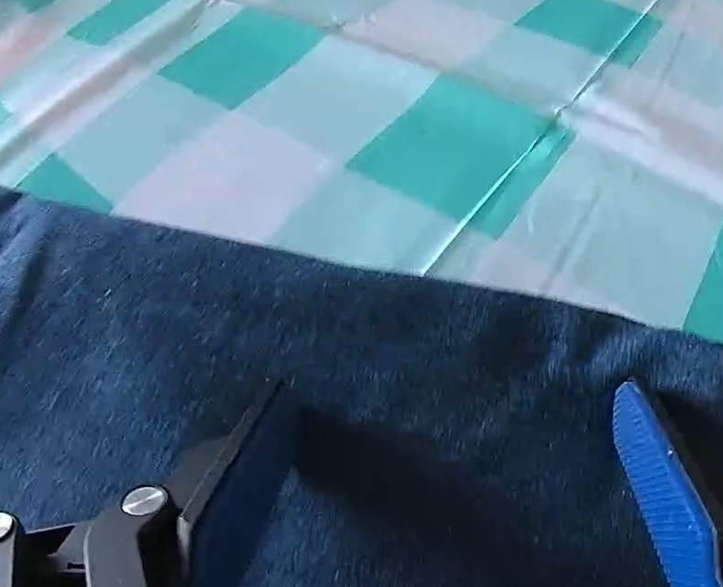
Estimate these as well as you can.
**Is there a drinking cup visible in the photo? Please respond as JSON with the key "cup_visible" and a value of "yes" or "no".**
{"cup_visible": "no"}

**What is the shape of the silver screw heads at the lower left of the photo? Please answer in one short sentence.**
The silver screw heads are round.

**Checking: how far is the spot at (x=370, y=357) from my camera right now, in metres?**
0.128 metres.

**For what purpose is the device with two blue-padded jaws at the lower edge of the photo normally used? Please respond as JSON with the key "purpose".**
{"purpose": "gripping and holding objects"}

